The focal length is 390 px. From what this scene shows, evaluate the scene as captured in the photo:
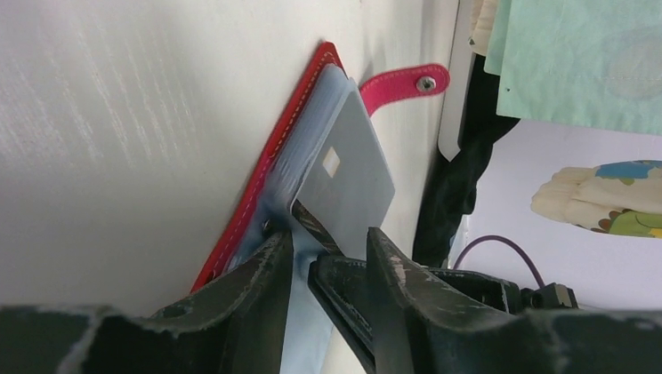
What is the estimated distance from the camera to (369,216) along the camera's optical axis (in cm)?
20.3

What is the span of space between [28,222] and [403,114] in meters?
0.227

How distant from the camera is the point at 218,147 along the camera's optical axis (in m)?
0.112

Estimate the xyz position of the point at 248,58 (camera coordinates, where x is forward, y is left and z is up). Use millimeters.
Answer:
(118, 25, 40)

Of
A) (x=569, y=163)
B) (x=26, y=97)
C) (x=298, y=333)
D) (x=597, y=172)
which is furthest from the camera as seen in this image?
(x=569, y=163)

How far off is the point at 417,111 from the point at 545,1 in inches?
4.27

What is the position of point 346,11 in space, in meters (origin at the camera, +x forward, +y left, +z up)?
(0.169, -0.007, 0.078)

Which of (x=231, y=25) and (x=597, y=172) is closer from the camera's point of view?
(x=231, y=25)

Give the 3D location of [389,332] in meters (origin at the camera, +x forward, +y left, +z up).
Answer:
(0.092, -0.014, -0.035)

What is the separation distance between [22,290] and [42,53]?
0.044 metres

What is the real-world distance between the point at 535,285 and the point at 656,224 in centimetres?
53.5

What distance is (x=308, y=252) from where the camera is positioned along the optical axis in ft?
0.495

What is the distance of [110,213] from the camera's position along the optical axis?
8.5 centimetres

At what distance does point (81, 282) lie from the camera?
3.23 inches

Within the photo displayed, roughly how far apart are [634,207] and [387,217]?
0.160 meters

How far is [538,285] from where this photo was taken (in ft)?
2.332

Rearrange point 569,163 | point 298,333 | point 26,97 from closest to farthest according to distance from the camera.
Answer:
1. point 26,97
2. point 298,333
3. point 569,163

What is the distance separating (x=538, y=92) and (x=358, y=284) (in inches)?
6.71

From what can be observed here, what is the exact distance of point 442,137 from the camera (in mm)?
373

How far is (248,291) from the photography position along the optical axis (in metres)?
0.085

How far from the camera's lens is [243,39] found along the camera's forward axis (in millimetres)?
114

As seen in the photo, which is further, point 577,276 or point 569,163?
point 577,276

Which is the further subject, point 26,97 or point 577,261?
point 577,261
